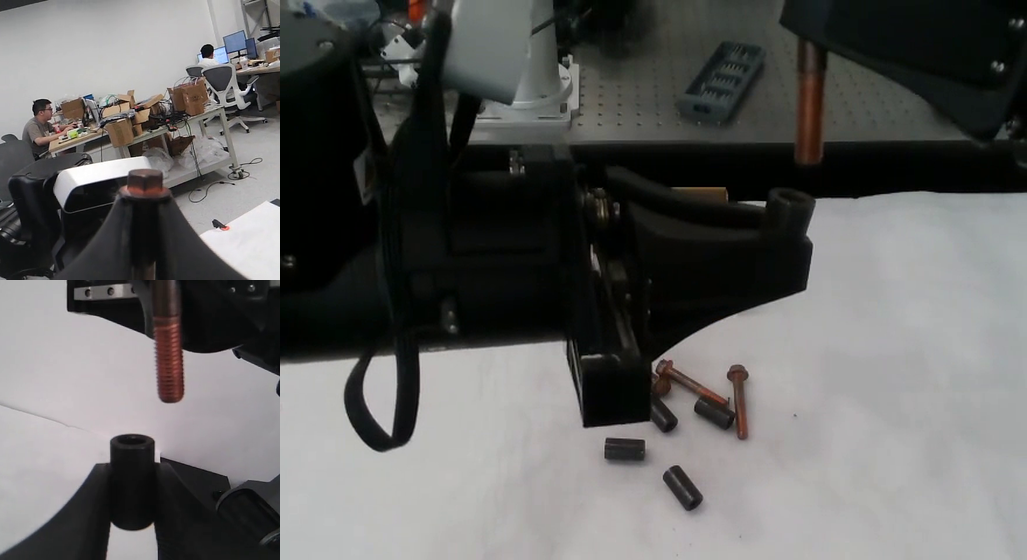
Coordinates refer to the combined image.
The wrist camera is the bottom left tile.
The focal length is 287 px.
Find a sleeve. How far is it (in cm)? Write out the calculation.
Location: (132, 481)
Endpoints: (132, 530), (133, 434)
Size in pixels = sqrt((133 - 132)**2 + (530 - 434)**2) = 96 px
Actual size ~ 3.6 cm
Distance from the camera = focal length * actual size / size in pixels = 287 * 3.6 / 96 = 10.8 cm
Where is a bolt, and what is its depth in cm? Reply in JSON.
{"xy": [167, 350], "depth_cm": 10.2}
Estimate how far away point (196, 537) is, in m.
0.07
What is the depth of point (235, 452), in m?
0.73
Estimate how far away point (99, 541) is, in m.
0.08
